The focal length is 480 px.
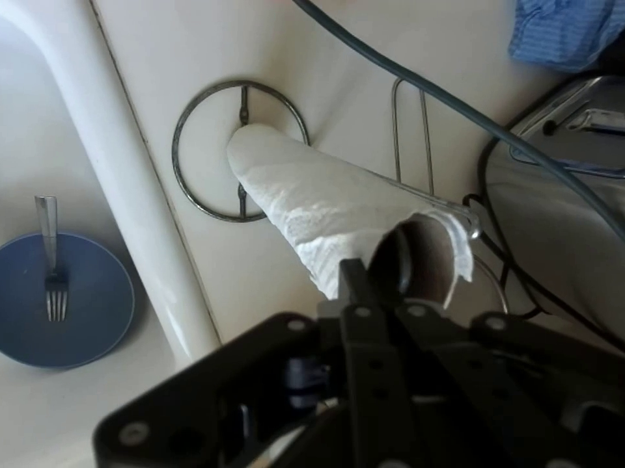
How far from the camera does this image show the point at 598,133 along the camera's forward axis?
441 millimetres

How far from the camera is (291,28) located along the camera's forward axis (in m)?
0.398

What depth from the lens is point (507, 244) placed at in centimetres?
53.2

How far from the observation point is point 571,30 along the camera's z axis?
0.456m

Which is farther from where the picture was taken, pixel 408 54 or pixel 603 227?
pixel 408 54

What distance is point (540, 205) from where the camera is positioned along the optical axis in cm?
44.7

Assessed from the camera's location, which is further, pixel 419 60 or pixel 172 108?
pixel 419 60

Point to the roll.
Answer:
(312, 188)

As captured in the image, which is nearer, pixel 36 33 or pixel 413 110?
pixel 36 33

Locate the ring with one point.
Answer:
(175, 153)

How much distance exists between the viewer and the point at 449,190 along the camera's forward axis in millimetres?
509

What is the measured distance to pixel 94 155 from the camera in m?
0.368

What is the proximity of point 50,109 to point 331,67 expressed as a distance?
0.317 metres

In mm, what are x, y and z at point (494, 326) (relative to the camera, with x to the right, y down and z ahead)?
(45, 23, 121)

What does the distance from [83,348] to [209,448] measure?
21.20 inches

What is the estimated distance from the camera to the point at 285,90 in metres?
0.413

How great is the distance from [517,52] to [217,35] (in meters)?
0.294

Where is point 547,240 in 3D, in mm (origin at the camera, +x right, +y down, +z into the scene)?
(222, 6, 471)

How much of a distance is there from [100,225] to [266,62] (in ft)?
0.986
